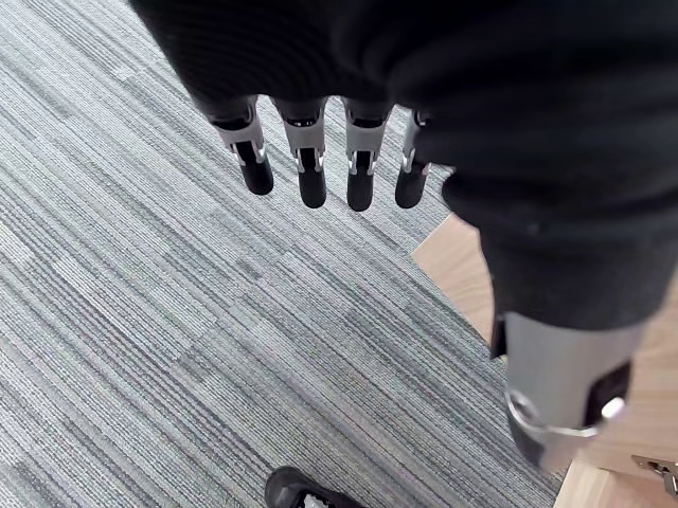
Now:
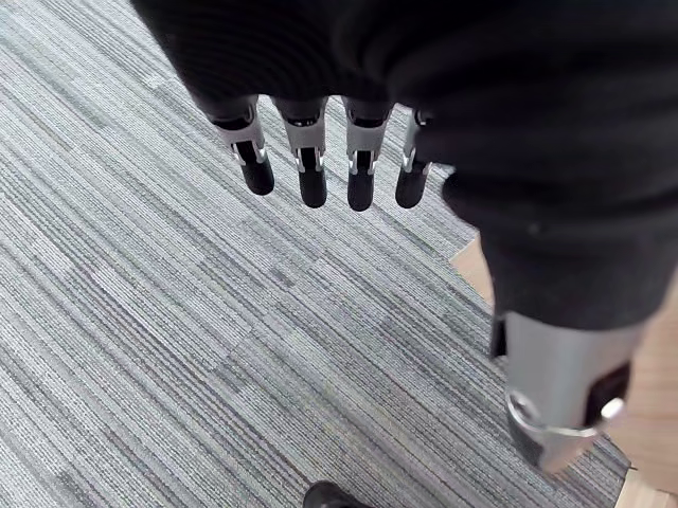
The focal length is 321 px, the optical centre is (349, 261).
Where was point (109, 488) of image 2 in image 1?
[67, 477]
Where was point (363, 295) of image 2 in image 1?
[330, 288]
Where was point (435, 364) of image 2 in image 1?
[397, 353]
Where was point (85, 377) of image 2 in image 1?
[43, 367]
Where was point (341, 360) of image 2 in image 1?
[306, 350]
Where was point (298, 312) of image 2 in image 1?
[264, 304]
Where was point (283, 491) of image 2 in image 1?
[245, 477]
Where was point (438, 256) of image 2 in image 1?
[401, 251]
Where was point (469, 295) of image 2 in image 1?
[430, 288]
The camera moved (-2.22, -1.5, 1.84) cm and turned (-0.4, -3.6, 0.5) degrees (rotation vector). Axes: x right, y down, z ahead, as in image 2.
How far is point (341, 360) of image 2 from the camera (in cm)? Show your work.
Same point in image 1: (306, 350)
Lens distortion: small
Without the rotation = (306, 350) rotated by (0.4, 3.6, -0.5) degrees = (327, 347)
Parallax in x = 327 - 341 = -14 px
Pixels from centre = 327 - 349 = -22 px
Depth = (focal length * move right - pixels from centre * move ahead) / parallax = (321 * (-2.22) - (-22) * 1.84) / (-14) = (-712.62 - (-40.48)) / (-14) = -672.14 / (-14) = 48.0 cm
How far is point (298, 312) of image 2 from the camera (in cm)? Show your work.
Same point in image 1: (264, 304)
Lens distortion: small
Without the rotation = (264, 304) rotated by (0.4, 3.6, -0.5) degrees = (286, 302)
Parallax in x = 286 - 298 = -12 px
Pixels from centre = 286 - 349 = -63 px
Depth = (focal length * move right - pixels from centre * move ahead) / parallax = (321 * (-2.22) - (-63) * 1.84) / (-12) = (-712.62 - (-115.92)) / (-12) = -596.7 / (-12) = 49.7 cm
